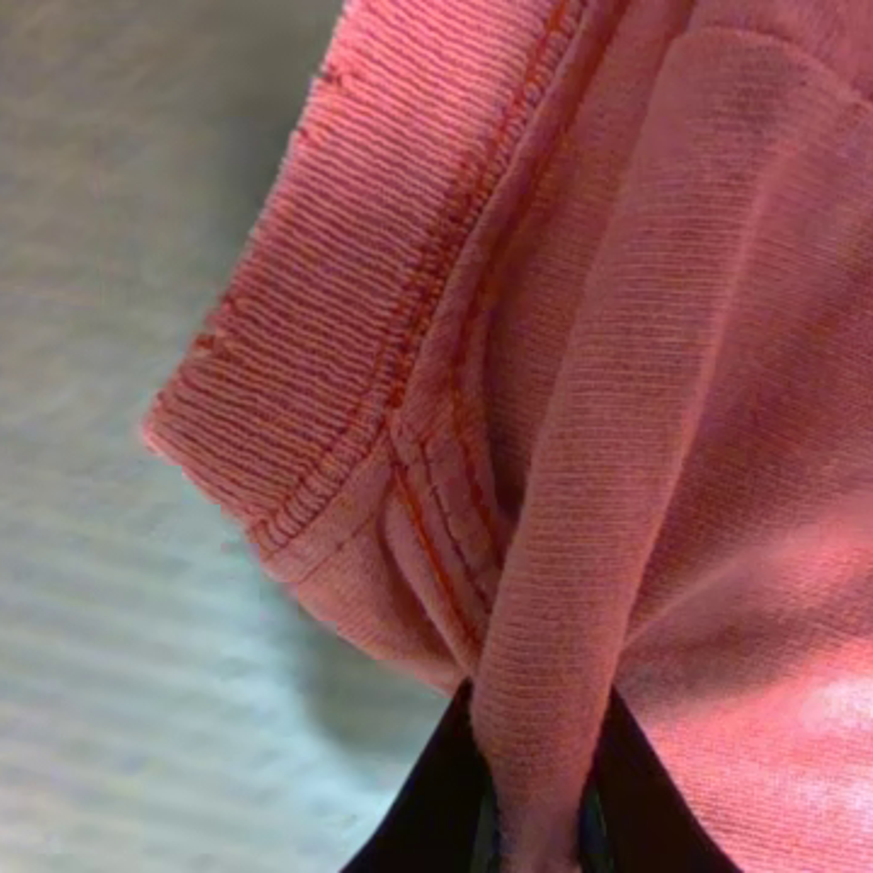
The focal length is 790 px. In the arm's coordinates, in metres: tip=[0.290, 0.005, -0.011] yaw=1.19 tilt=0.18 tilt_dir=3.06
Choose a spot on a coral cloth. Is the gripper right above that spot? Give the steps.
Coral cloth: pixel (556, 702)
Spot straight below the gripper: (529, 715)
Gap right in the picture ≈ 0.004 m
Gap up in the picture ≈ 0.012 m
Picture right, in the arm's axes = (cos(yaw), sin(yaw)) = (cos(1.19), sin(1.19)) = (0.372, 0.928)
Picture up, in the arm's axes = (-sin(yaw), cos(yaw)) = (-0.928, 0.372)
Move = gap right · picture right + gap up · picture up = 0.004 · (0.372, 0.928) + 0.012 · (-0.928, 0.372) = (-0.010, 0.008) m
Goal = tip + move = (0.290, 0.005) + (-0.010, 0.008) = (0.280, 0.013) m
Length of the move = √((-0.010)² + 0.008²) = 0.013 m
Lined up (within 0.02 m)? 0.013 < 0.02, so yes
